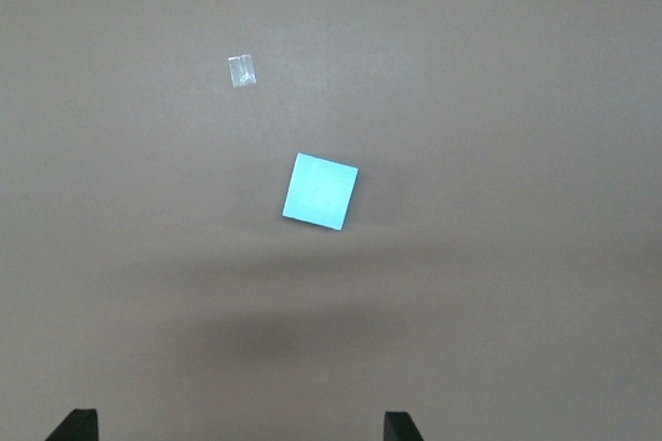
Planning a pinch grasp: is the light sky-blue block narrower than the 27 millimetres finger gap? Return a boolean. -> False
